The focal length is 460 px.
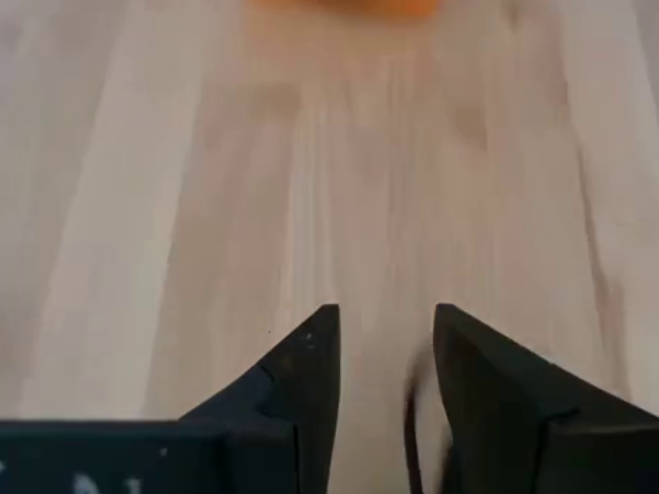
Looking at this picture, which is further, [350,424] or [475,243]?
[475,243]

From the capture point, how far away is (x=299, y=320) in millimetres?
192

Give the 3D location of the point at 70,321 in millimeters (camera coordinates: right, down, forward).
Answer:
(-104, 30, 188)

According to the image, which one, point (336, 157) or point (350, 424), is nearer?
point (350, 424)

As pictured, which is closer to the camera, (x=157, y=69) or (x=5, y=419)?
(x=5, y=419)

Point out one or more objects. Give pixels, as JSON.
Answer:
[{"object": "orange plastic tray", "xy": [342, 0]}]

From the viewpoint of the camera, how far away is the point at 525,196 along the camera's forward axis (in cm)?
21.6

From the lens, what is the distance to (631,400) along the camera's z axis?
7.33 inches

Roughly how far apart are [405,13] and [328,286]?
0.504 ft

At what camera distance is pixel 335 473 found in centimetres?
17.3

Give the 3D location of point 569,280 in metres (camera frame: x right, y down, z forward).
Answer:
(0.107, 0.015, 0.203)

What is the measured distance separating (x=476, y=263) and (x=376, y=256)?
1.76 inches

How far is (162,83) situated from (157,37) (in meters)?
0.029

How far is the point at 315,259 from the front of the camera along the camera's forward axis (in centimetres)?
20.1

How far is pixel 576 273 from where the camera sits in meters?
0.204

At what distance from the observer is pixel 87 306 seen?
0.191m

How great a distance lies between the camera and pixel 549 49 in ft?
0.807

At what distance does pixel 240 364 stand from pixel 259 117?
0.116m
